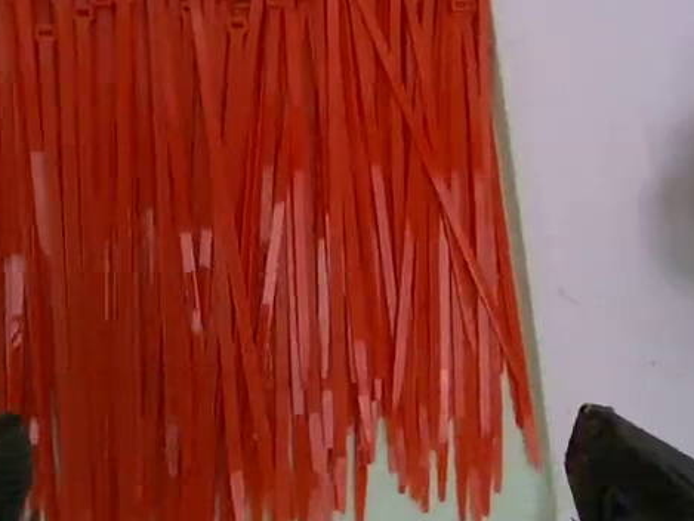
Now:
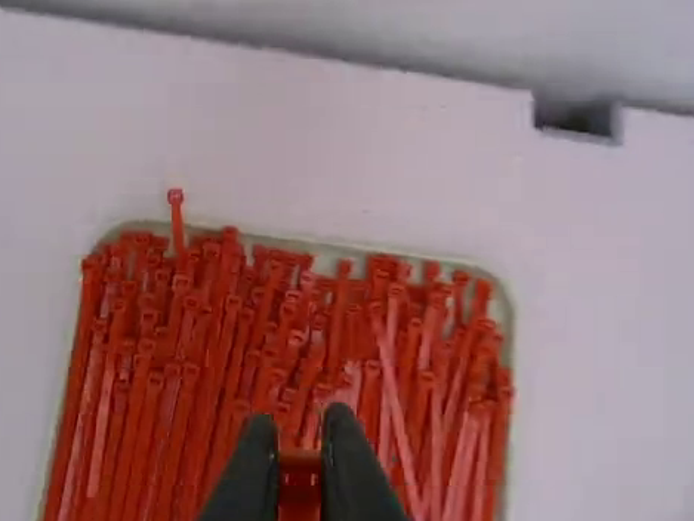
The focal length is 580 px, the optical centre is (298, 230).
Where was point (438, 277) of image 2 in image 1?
out of view
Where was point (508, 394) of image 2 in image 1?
out of view
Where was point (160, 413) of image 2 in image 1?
[97, 51]
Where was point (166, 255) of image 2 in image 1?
out of view
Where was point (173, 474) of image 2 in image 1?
[129, 114]
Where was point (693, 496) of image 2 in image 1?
[683, 76]
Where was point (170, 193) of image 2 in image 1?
out of view
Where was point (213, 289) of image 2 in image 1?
out of view
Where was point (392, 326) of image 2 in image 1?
out of view
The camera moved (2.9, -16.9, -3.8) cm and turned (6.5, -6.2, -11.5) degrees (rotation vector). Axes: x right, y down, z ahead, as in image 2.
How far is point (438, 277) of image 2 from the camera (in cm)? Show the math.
Match in image 1: out of view, so can't triangulate
Depth ≈ 36.1 cm
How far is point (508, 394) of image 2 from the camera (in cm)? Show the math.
Match in image 1: out of view, so can't triangulate
Depth ≈ 34.7 cm
